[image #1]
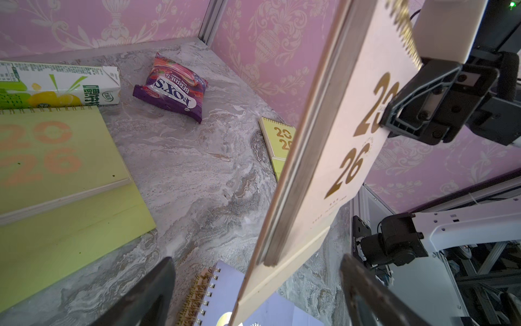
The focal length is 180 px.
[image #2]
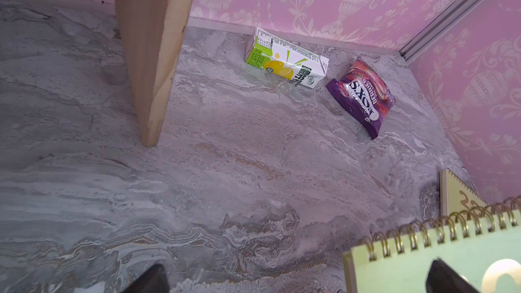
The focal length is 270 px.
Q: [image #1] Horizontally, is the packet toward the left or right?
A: Left
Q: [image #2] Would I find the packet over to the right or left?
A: Right
